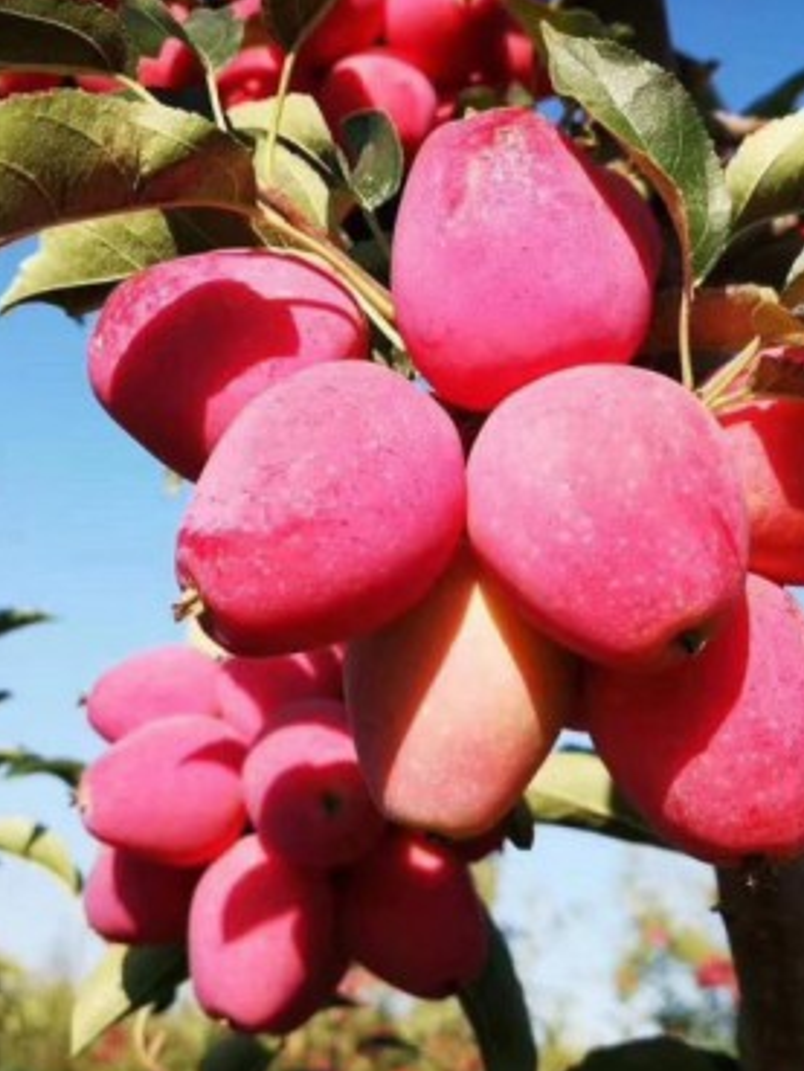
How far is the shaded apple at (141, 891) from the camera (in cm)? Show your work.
Endpoints: (84, 887), (188, 913)
True span ≈ 2.9 cm
Span in pixels = √((188 − 84)² + (913 − 887)²) = 107 px
Focal length ≈ 1440 px
Distance from the camera = focal length × true span ÷ span in pixels = 1440 × 2.9 ÷ 107 = 39.0 cm
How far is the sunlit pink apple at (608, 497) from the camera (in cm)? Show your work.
Endpoints: (609, 365), (609, 666)
True span ≈ 4.0 cm
Span in pixels = 666 − 365 = 301 px
Distance from the camera = focal length × true span ÷ span in pixels = 1440 × 4.0 ÷ 301 = 19.1 cm
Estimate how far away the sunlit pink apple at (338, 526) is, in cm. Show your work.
Endpoints: (325, 364), (324, 646)
True span ≈ 3.8 cm
Span in pixels = √((325 − 324)² + (646 − 364)²) = 282 px
Distance from the camera = focal length × true span ÷ span in pixels = 1440 × 3.8 ÷ 282 = 19.4 cm
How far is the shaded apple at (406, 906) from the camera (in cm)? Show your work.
Endpoints: (414, 835), (415, 997)
True span ≈ 3.8 cm
Span in pixels = √((415 − 414)² + (997 − 835)²) = 162 px
Distance from the camera = focal length × true span ÷ span in pixels = 1440 × 3.8 ÷ 162 = 33.8 cm
